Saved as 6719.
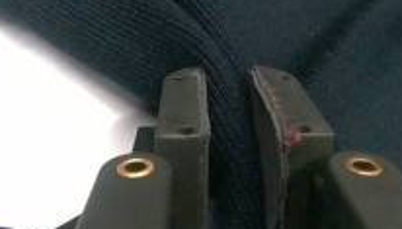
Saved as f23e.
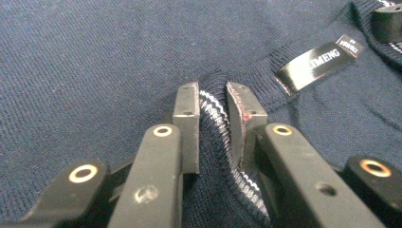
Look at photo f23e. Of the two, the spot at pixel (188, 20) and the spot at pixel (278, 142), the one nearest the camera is the spot at pixel (278, 142).
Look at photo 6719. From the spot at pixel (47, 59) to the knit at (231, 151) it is 76 mm.
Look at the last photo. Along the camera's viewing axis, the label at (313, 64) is 136 mm out.
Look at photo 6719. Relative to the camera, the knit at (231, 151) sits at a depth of 108 mm.
